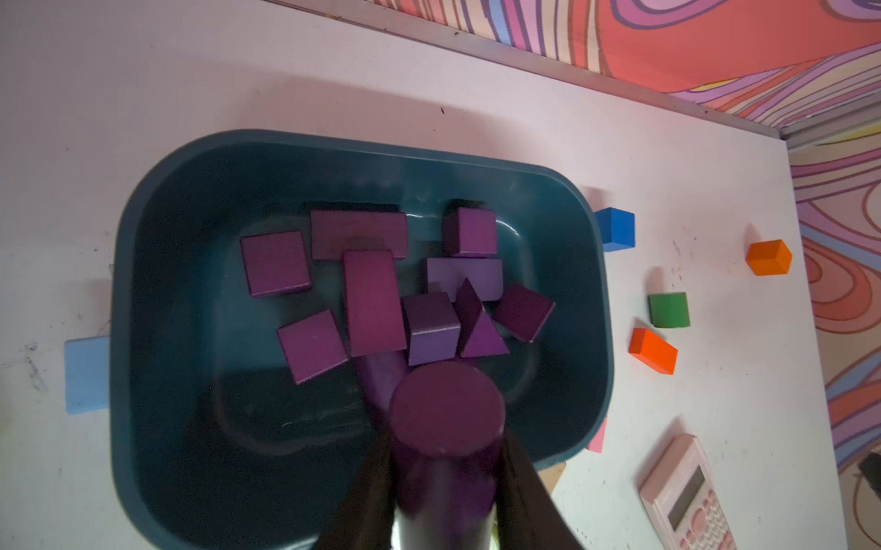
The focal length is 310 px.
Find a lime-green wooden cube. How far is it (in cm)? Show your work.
Position in the image: (668, 306)
Edges: (667, 293), (670, 327)
Size in pixels = sqrt((670 - 667)^2 + (327 - 293)^2) = 34 px
True size ≈ 3.1 cm
Depth = focal length * true size / size in pixels = 310 * 3.1 / 34 = 28.3 cm
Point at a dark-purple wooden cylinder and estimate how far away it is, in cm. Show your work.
Position in the image: (448, 404)
Edges: (393, 455), (499, 455)
Size in pixels = 499 - 393 = 106 px
True size ≈ 2.4 cm
Depth = focal length * true size / size in pixels = 310 * 2.4 / 106 = 7.0 cm
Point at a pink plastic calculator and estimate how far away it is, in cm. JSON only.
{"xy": [680, 501], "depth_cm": 27.9}
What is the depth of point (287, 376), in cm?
18.0
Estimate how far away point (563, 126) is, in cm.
28.7
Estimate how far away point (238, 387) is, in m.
0.17
